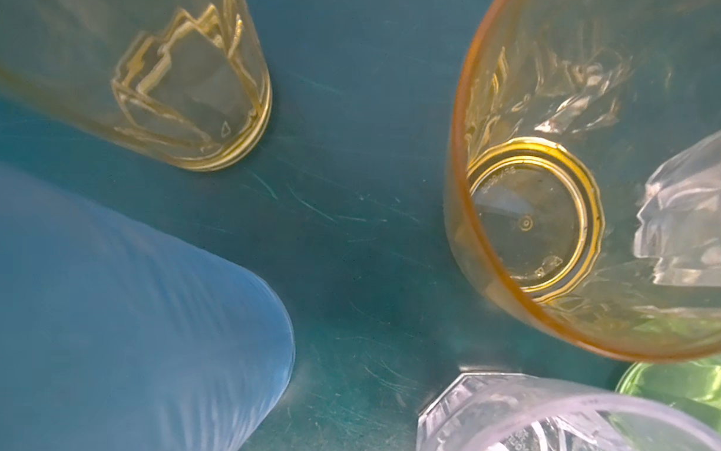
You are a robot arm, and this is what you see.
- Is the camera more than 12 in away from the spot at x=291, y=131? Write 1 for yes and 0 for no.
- 0
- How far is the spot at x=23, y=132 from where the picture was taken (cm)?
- The camera is 19.1 cm from the spot at x=23, y=132.
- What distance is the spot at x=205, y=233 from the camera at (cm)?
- 17.8 cm, roughly.
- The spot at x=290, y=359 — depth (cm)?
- Around 16.3 cm.
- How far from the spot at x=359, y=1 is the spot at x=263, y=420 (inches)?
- They're about 6.8 in apart.
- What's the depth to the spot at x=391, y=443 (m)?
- 0.156 m from the camera.
